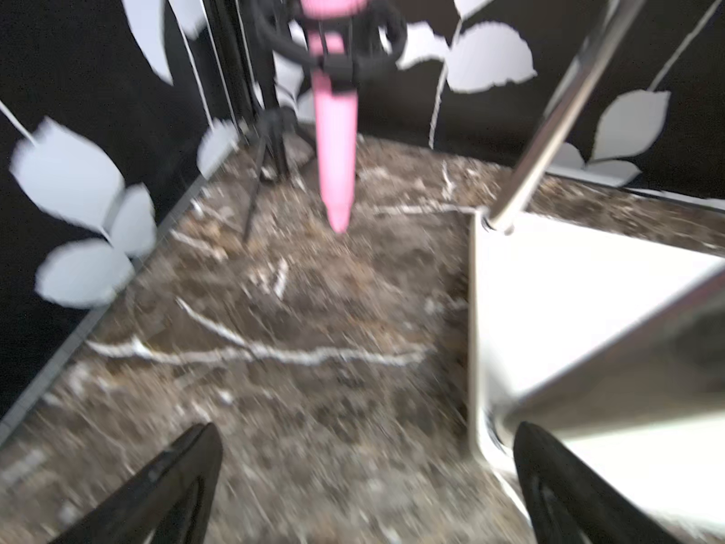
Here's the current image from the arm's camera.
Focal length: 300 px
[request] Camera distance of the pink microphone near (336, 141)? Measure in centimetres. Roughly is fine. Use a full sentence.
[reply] Measured from the camera, the pink microphone near (336, 141) is 24 centimeters away.
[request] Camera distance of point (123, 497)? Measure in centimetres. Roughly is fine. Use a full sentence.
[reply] Measured from the camera, point (123, 497) is 7 centimeters away.
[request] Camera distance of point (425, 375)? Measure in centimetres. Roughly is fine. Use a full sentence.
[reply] Measured from the camera, point (425, 375) is 26 centimeters away.
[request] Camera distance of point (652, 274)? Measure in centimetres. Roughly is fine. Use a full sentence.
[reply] Measured from the camera, point (652, 274) is 25 centimeters away.
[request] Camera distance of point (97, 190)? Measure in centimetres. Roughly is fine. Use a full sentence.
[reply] Measured from the camera, point (97, 190) is 30 centimeters away.
